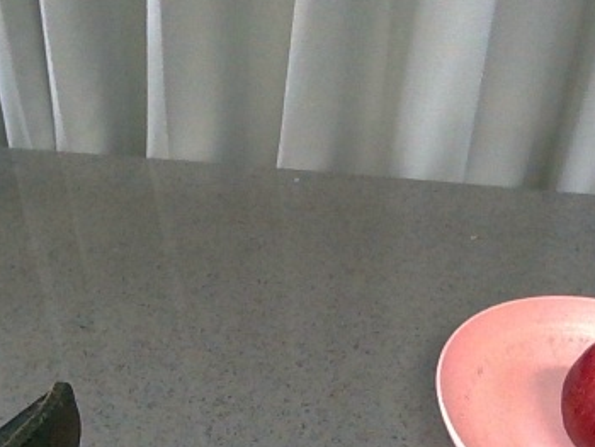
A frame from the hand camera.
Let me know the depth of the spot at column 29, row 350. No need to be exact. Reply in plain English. Close to 0.48 m.
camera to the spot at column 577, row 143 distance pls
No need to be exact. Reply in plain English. Estimated at 0.72 m.
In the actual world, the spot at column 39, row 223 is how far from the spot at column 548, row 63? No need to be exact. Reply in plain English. The distance is about 0.52 m.
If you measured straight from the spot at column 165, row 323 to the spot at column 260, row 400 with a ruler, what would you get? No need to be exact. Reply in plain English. Straight line: 0.11 m.
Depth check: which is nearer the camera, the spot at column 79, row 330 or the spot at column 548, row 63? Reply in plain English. The spot at column 79, row 330 is nearer.
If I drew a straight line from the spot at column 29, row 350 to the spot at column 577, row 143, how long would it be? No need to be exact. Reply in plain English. Approximately 0.57 m.
